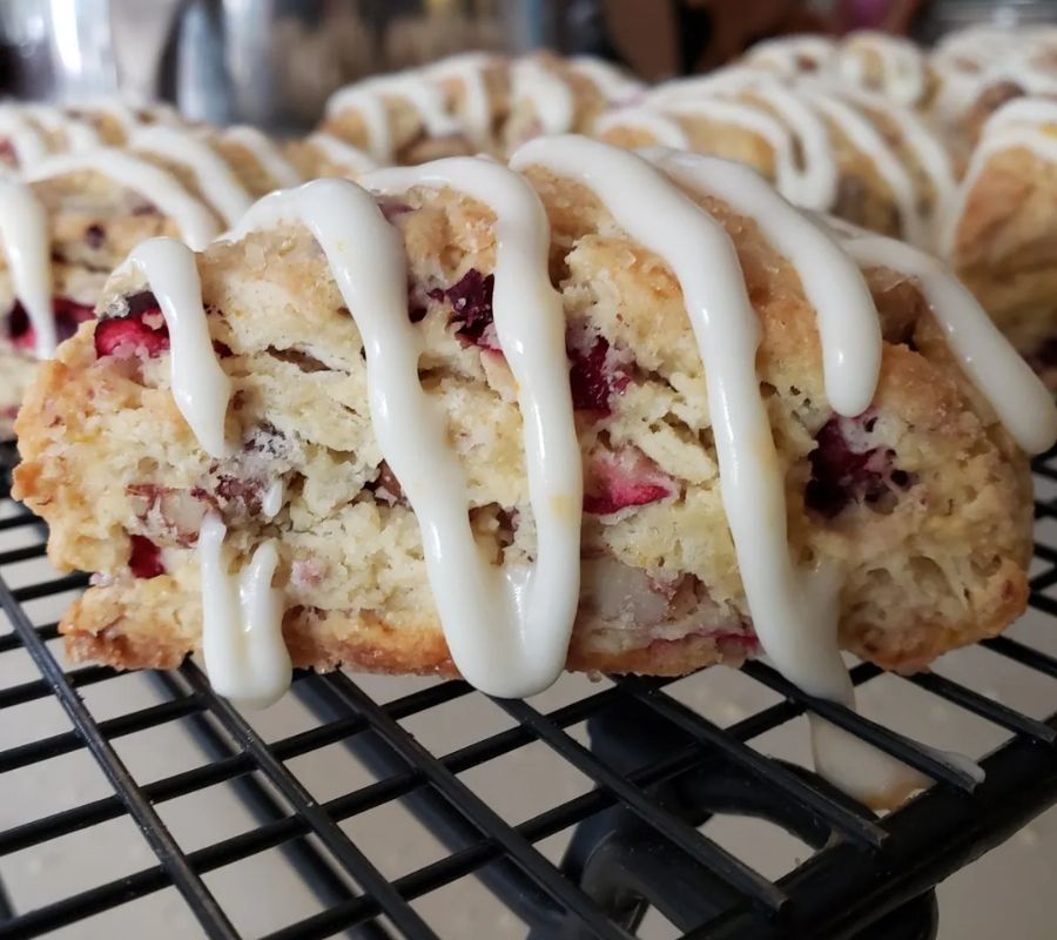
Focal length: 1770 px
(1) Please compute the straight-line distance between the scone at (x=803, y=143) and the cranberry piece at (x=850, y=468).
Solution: 12.4 cm
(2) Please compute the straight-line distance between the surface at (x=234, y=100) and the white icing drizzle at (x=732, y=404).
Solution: 26.1 cm
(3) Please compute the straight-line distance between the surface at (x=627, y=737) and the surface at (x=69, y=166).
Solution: 12.2 cm
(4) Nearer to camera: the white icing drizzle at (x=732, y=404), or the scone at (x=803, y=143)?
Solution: The white icing drizzle
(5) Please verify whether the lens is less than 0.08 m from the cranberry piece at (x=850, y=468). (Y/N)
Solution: N
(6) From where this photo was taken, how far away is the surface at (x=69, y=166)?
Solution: 24.6 cm
